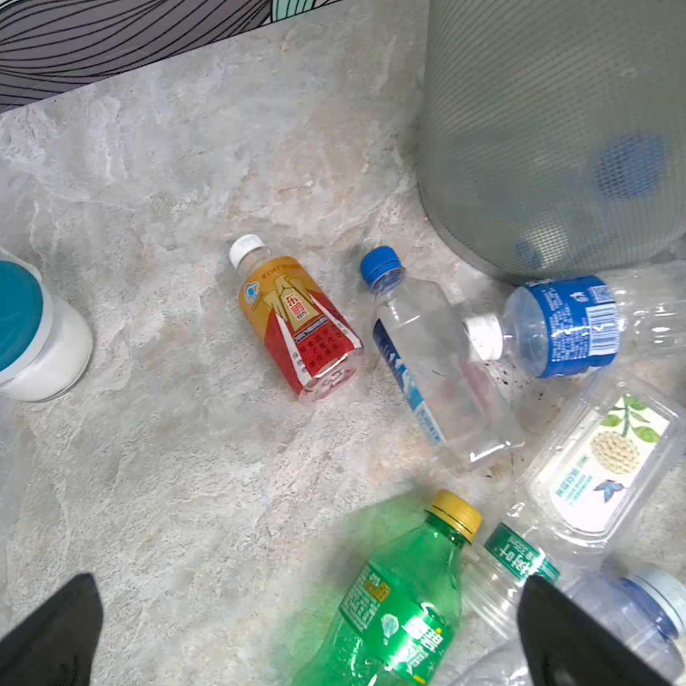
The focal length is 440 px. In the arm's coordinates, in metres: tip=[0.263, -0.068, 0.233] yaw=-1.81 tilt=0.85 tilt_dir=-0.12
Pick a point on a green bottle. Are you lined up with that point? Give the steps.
Green bottle: at (371, 668)
Going straight down, the gripper lands at: (348, 549)
Offset right in the picture ≈ 0.013 m
Offset up in the picture ≈ -0.052 m
Picture right, in the arm's axes = (cos(yaw), sin(yaw)) = (cos(-1.81), sin(-1.81)) = (-0.237, -0.972)
Picture up, in the arm's axes = (-sin(yaw), cos(yaw)) = (0.972, -0.237)
Move = offset right · picture right + offset up · picture up = 0.013 · (-0.237, -0.972) + (-0.052) · (0.972, -0.237) = (-0.054, 0.000) m
Goal = tip + move = (0.263, -0.068) + (-0.054, 0.000) = (0.209, -0.068) m
Distance to move = √((-0.054)² + 0.000²) = 0.054 m
Lined up (within 0.02 m)? 0.054 ≥ 0.02, so no
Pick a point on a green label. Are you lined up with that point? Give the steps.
Green label: at (402, 630)
Going straight down, the gripper lands at: (348, 549)
Offset right in the picture ≈ 0.030 m
Offset up in the picture ≈ -0.035 m
Picture right, in the arm's axes = (cos(yaw), sin(yaw)) = (cos(-1.81), sin(-1.81)) = (-0.237, -0.972)
Picture up, in the arm's axes = (-sin(yaw), cos(yaw)) = (0.972, -0.237)
Move = offset right · picture right + offset up · picture up = 0.030 · (-0.237, -0.972) + (-0.035) · (0.972, -0.237) = (-0.041, -0.021) m
Goal = tip + move = (0.263, -0.068) + (-0.041, -0.021) = (0.222, -0.089) m
Distance to move = √((-0.041)² + (-0.021)²) = 0.046 m
Lined up (within 0.02 m)? 0.046 ≥ 0.02, so no
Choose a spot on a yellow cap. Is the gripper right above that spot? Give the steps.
Yellow cap: at (449, 505)
Going straight down, the gripper lands at: (348, 549)
Offset right in the picture ≈ 0.064 m
Offset up in the picture ≈ 0.024 m
Picture right, in the arm's axes = (cos(yaw), sin(yaw)) = (cos(-1.81), sin(-1.81)) = (-0.237, -0.972)
Picture up, in the arm's axes = (-sin(yaw), cos(yaw)) = (0.972, -0.237)
Move = offset right · picture right + offset up · picture up = 0.064 · (-0.237, -0.972) + 0.024 · (0.972, -0.237) = (0.008, -0.068) m
Goal = tip + move = (0.263, -0.068) + (0.008, -0.068) = (0.271, -0.136) m
Distance to move = √(0.008² + (-0.068)²) = 0.068 m
Lined up (within 0.02 m)? 0.068 ≥ 0.02, so no
